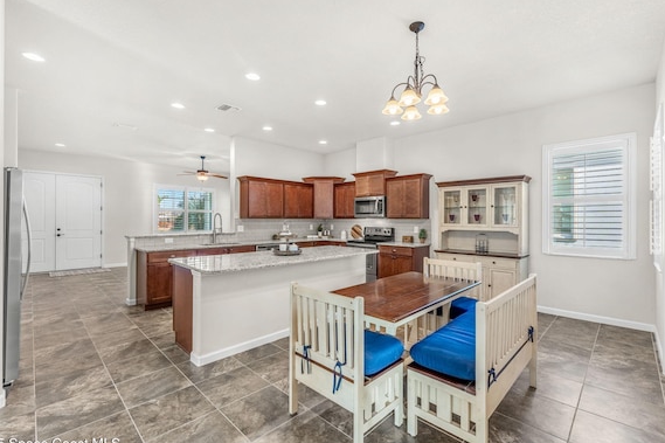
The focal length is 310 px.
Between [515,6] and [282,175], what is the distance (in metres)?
5.25

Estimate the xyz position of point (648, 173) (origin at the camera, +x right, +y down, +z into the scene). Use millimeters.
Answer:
(3744, -570, 3654)

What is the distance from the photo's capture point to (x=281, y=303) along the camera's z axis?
357 cm

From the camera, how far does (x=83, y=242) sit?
799 cm

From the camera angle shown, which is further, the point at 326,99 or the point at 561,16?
the point at 326,99

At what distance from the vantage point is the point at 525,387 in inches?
99.7

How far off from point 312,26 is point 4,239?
2900 millimetres

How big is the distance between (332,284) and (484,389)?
2.57 metres

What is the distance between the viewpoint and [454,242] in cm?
532

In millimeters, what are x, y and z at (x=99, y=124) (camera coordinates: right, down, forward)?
(-4068, -1700, 5462)

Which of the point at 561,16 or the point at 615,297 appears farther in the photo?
the point at 615,297

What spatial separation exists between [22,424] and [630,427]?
157 inches

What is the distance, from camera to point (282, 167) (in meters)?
6.91

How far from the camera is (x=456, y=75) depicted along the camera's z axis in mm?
3476

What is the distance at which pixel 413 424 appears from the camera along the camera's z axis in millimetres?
1966

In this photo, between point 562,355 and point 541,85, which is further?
point 541,85

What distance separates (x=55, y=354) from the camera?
10.3 feet

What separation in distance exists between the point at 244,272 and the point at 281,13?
2361mm

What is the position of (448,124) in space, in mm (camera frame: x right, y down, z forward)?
(1978, -1662, 5285)

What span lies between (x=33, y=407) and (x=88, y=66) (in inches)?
127

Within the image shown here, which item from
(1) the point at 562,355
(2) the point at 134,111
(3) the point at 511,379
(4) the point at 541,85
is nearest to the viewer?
(3) the point at 511,379

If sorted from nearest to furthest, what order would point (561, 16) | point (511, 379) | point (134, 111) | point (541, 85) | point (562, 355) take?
1. point (511, 379)
2. point (561, 16)
3. point (562, 355)
4. point (541, 85)
5. point (134, 111)

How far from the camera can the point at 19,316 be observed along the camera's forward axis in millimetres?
2445
